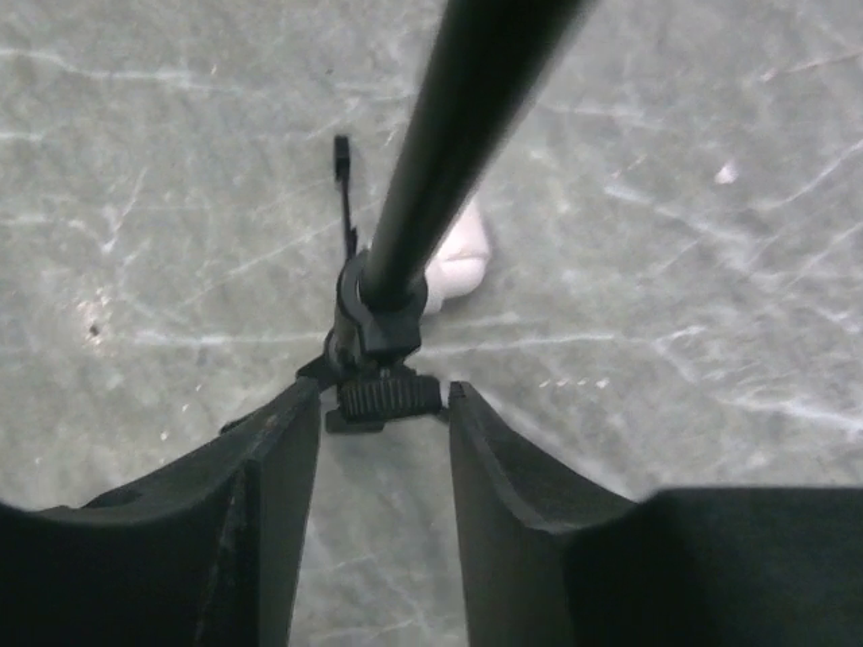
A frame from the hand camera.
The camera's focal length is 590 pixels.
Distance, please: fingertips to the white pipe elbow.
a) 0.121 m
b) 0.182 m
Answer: a
